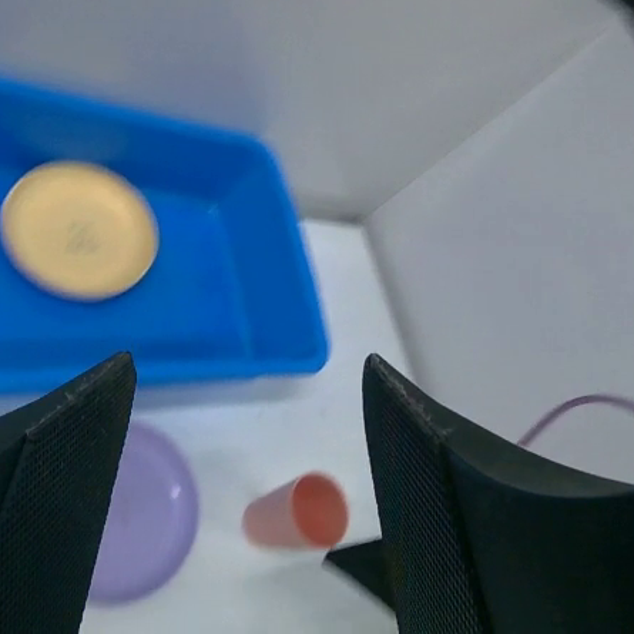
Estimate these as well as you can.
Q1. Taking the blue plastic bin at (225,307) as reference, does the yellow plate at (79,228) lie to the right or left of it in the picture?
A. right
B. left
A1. B

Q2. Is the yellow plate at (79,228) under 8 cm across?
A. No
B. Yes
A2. A

